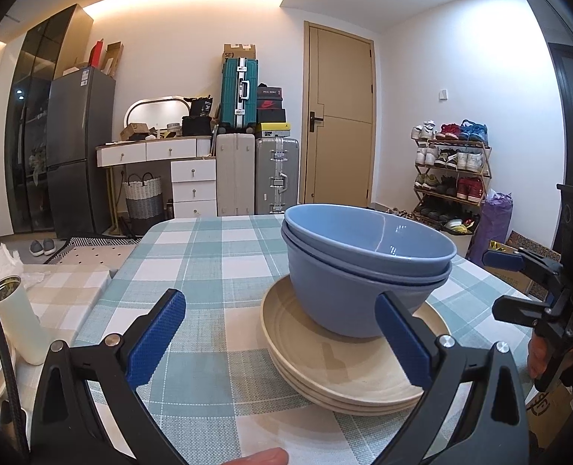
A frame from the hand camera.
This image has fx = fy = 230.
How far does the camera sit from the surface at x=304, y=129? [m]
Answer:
I'd estimate 2.627 meters.
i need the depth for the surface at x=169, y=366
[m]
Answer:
Depth: 0.211 meters.
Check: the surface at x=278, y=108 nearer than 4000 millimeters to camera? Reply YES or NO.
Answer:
YES.
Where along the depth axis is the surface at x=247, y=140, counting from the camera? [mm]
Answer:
Maybe 1931 millimeters.
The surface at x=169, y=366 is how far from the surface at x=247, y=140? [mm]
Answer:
About 1992 millimeters apart.
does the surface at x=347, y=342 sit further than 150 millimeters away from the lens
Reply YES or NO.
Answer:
YES.
